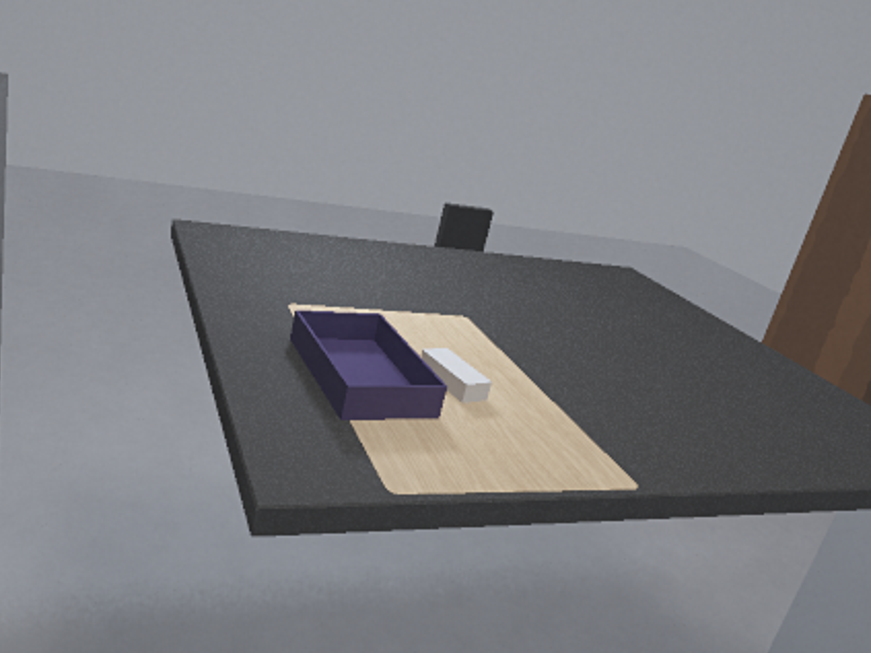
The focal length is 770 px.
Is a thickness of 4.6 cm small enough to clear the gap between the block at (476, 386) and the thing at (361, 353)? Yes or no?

no

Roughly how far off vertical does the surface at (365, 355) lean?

90 deg

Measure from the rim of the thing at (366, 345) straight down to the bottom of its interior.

3.4 cm

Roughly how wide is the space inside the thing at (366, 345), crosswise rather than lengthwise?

10.2 cm

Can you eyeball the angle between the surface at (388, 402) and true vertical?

0 deg

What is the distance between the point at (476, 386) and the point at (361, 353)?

14.4 cm

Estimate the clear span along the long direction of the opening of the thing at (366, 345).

17.8 cm

